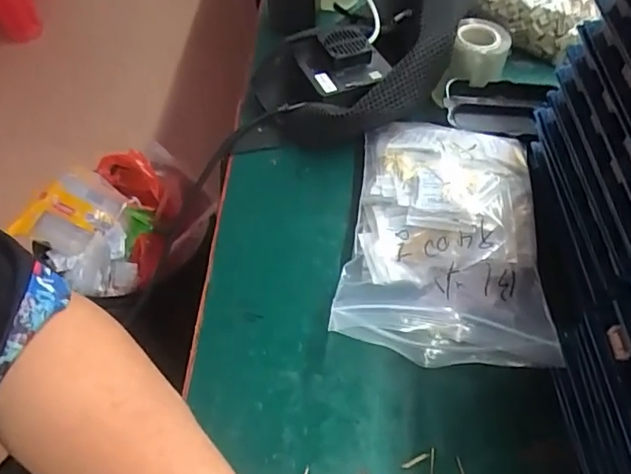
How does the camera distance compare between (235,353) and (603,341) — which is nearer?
(603,341)

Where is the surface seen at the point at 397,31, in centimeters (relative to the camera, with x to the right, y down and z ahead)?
(8.8, -21.9, 57.8)

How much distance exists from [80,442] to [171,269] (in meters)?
0.631

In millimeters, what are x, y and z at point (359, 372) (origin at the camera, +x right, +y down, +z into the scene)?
(29, 88, 352)

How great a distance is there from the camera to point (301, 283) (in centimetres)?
38.9

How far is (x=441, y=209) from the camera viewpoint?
1.246ft

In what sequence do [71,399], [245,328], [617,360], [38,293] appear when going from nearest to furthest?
[617,360], [71,399], [38,293], [245,328]

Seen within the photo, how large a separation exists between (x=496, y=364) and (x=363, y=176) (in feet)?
0.592

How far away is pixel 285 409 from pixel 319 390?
24mm

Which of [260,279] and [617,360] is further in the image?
[260,279]

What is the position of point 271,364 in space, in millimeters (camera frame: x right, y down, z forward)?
(-29, 84, 358)

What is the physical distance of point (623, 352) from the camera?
27.1cm

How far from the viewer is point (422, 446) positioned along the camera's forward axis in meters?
0.325

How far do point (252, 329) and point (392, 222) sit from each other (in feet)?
0.414

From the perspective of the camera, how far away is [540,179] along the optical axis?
0.461m

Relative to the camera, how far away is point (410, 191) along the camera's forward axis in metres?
0.398

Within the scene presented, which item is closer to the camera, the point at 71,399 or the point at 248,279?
the point at 71,399

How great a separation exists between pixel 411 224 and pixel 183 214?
66.4cm

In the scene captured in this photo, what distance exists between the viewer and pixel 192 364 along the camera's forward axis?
0.359 meters

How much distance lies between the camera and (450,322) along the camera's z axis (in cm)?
32.7

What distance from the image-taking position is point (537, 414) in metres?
0.321

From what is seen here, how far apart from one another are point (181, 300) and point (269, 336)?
1.769 ft

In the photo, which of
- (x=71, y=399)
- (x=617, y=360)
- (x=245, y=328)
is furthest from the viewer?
(x=245, y=328)
